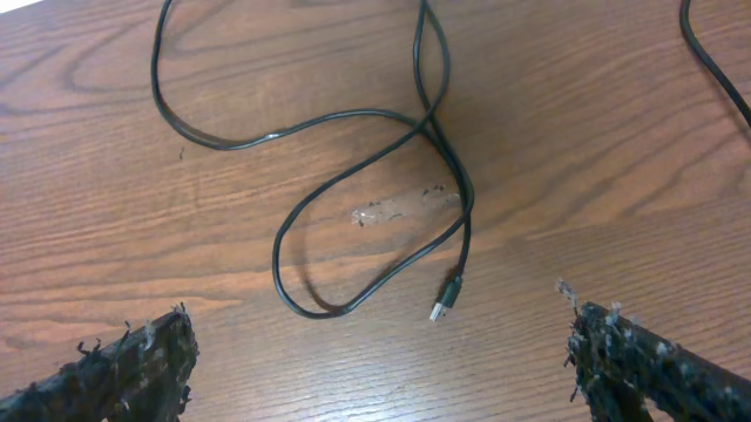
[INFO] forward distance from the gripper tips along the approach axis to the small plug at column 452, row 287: 14.6 cm.
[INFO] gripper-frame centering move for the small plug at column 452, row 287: Right 5.5 cm and down 8.8 cm.
